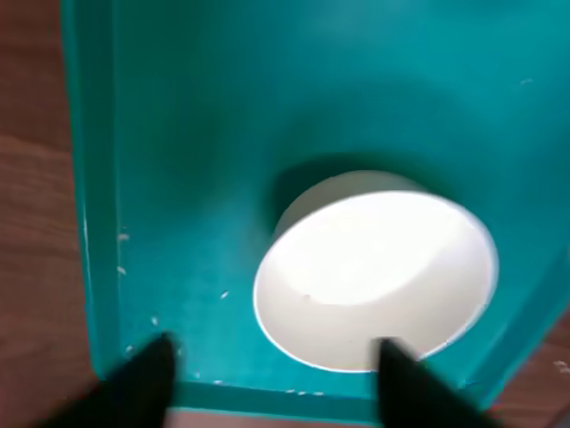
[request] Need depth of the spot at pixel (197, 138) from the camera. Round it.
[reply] ~20 cm
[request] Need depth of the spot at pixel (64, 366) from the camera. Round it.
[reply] ~29 cm
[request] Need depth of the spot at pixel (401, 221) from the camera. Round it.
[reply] ~21 cm
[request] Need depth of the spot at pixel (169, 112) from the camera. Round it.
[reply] ~19 cm
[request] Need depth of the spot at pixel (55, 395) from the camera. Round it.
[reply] ~31 cm
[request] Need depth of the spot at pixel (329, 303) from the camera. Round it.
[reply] ~24 cm
